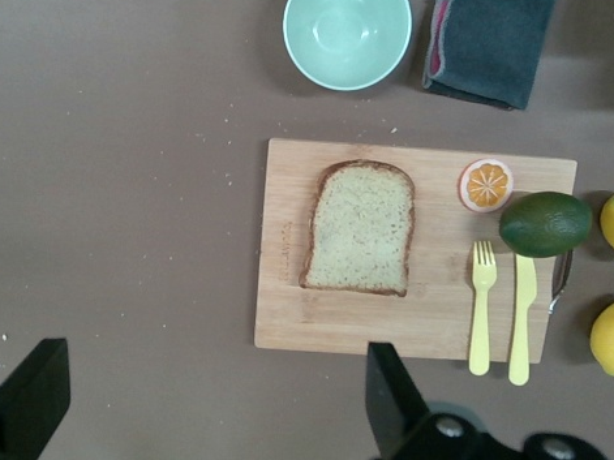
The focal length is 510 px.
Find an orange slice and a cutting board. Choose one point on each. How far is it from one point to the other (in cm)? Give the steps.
Orange slice: at (485, 184), depth ≈ 53.4 cm
Cutting board: at (425, 323), depth ≈ 56.7 cm
Difference in the image plane ≈ 16.7 cm
Depth difference = 56.7 − 53.4 = 3.3 cm
Straight-line distance = √(difference in the image plane² + depth difference²) = √(16.7² + 3.3²) = 17.0 cm
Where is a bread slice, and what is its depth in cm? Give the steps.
Position in the image: (364, 203)
Edge pixels: (352, 290), (367, 160)
Size in pixels = √((367 − 352)² + (290 − 160)²) = 131 px
Actual size ≈ 14.5 cm
Distance from the camera = focal length × actual size ÷ size in pixels = 510 × 14.5 ÷ 131 = 56.5 cm
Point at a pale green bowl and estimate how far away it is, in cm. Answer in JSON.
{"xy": [347, 25], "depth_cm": 50.9}
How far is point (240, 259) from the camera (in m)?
0.568
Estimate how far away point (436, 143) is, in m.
0.544
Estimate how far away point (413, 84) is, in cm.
53.3
